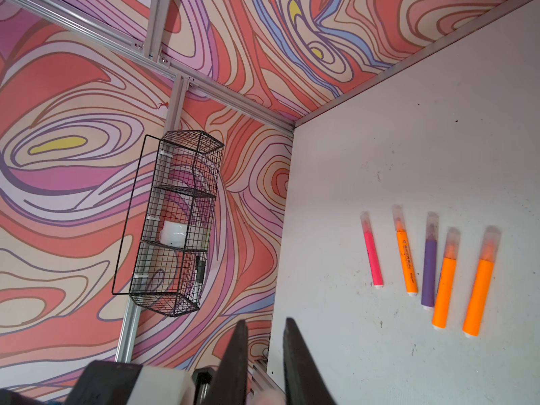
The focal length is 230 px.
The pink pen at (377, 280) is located 395 millimeters from the end effector's fingertips.
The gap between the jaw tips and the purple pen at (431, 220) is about 383 millimeters.
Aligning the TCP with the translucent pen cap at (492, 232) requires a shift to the right.
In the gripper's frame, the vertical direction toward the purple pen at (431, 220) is down.
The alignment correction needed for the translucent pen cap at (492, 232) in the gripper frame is 307 millimeters right and 81 millimeters down.
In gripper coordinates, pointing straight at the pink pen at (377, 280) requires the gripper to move down.
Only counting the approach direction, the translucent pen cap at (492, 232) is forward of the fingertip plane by 185 millimeters.
